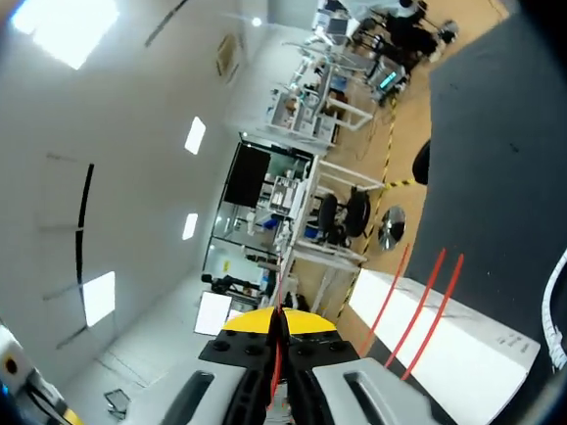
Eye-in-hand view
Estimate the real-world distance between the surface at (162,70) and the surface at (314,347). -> 8.9 feet
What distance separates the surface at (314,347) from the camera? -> 0.2 feet
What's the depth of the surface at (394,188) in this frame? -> 5.5 feet
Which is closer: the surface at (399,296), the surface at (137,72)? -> the surface at (399,296)
